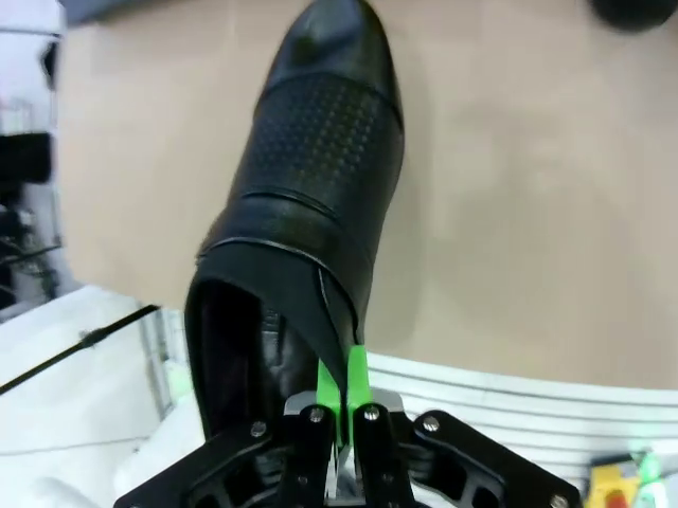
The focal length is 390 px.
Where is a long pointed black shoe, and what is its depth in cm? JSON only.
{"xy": [279, 295], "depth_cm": 13.0}
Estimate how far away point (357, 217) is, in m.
0.158
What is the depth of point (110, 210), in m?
0.417
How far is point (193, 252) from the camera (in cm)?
38.6
